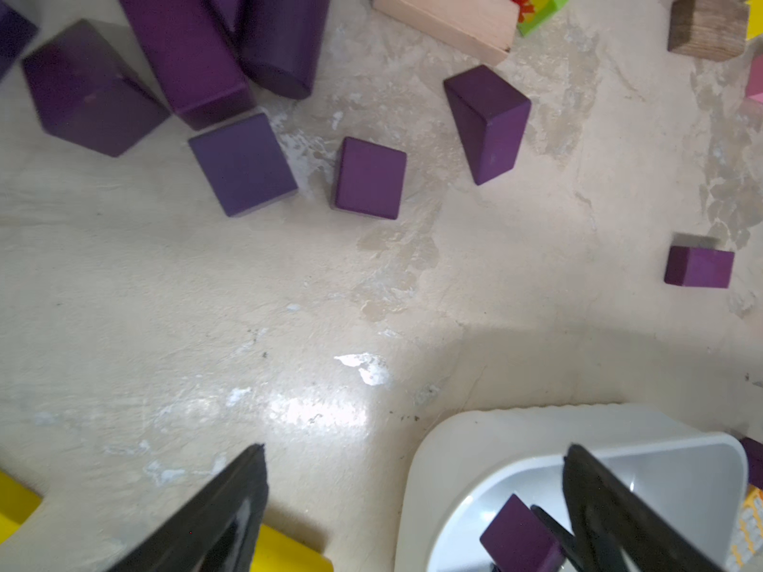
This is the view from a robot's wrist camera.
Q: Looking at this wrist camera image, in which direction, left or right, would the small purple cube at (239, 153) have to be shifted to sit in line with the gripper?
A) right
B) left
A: A) right
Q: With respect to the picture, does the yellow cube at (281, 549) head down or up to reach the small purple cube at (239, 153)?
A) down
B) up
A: B) up
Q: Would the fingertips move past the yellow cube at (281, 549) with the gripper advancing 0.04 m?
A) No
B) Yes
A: B) Yes
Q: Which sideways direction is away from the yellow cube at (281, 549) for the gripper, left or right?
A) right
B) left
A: A) right
